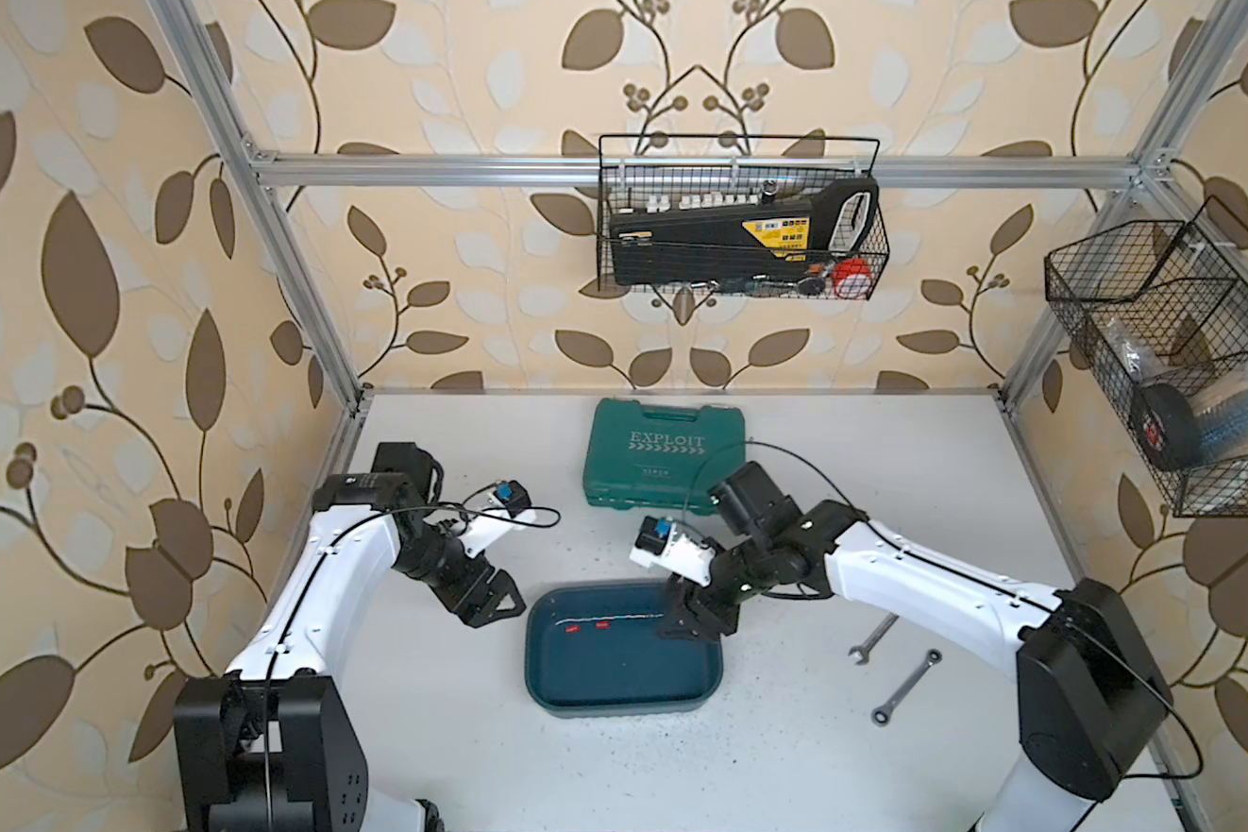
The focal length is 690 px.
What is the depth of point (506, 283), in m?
1.095
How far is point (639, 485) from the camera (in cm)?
104.2
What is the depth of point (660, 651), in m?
0.919
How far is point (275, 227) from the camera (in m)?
0.988
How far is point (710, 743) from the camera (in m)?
0.857
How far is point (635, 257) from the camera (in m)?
0.854
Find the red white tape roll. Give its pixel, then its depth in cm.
(852, 276), 87.5 cm
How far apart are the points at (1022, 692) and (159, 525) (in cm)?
87.0
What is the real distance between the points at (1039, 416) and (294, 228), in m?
1.244
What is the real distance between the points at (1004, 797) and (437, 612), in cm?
56.0
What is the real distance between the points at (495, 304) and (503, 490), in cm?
46.8
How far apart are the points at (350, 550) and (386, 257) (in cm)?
66.1
